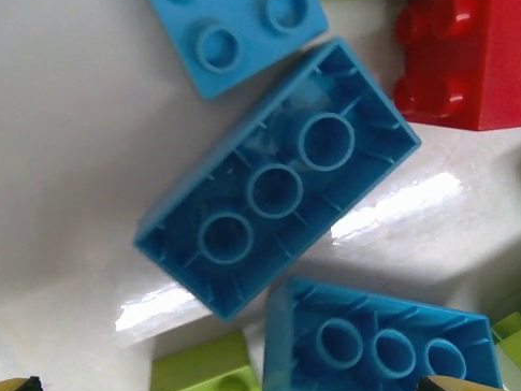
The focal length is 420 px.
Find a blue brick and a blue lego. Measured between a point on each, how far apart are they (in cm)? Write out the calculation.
Blue brick: pixel (349, 353), depth ≈ 11.0 cm
Blue lego: pixel (324, 136), depth ≈ 9.9 cm
Offset in the image plane ≈ 5.5 cm
Depth offset = 11.0 - 9.9 = 1.1 cm
Distance = sqrt(offset in the image plane^2 + depth offset^2) = sqrt(5.5^2 + 1.1^2) = 5.6 cm
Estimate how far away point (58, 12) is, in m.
0.101
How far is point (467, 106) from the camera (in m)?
0.090
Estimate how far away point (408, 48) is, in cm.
10.7
